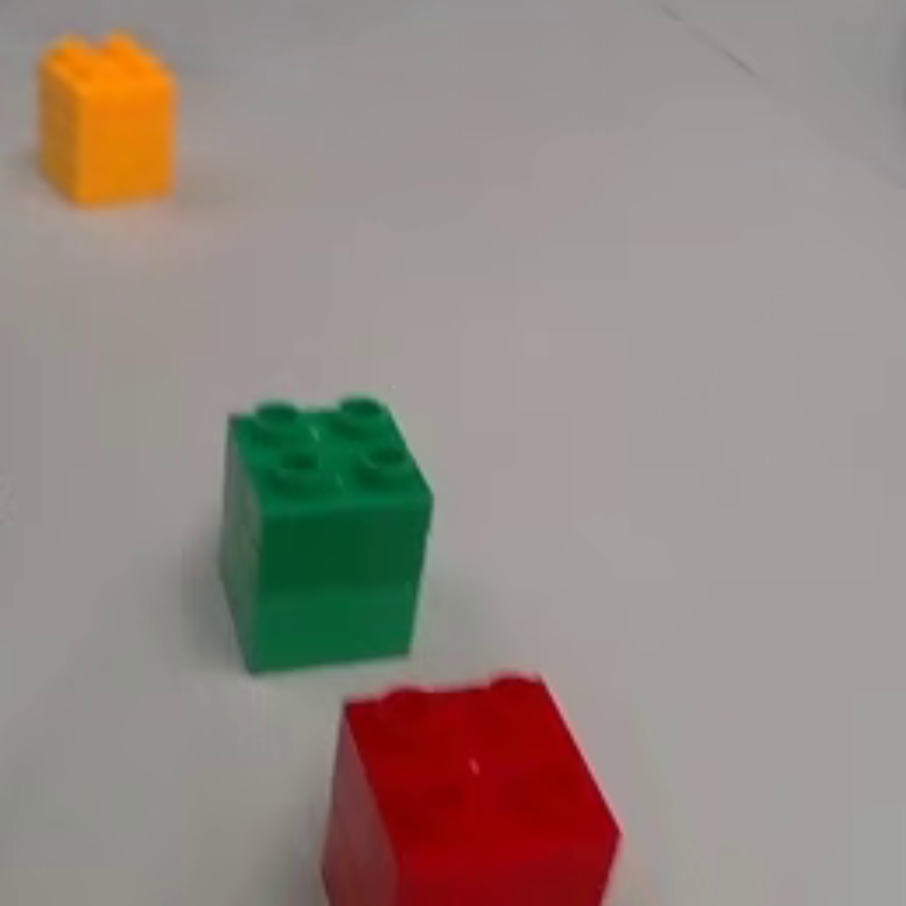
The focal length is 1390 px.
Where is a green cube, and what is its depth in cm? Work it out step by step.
Location: (323, 519)
Opposite edges: (327, 411), (327, 662)
Span in the image = 662 - 411 = 251 px
Real span ≈ 4.4 cm
Depth = focal length * real span / span in the image = 1390 * 4.4 / 251 = 24.4 cm
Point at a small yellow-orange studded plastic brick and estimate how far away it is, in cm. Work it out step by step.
Location: (106, 96)
Opposite edges: (108, 40), (108, 204)
Span in the image = 204 - 40 = 164 px
Real span ≈ 4.7 cm
Depth = focal length * real span / span in the image = 1390 * 4.7 / 164 = 39.8 cm
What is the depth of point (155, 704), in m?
0.230
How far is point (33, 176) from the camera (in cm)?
40.7
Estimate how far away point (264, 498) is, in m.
0.225
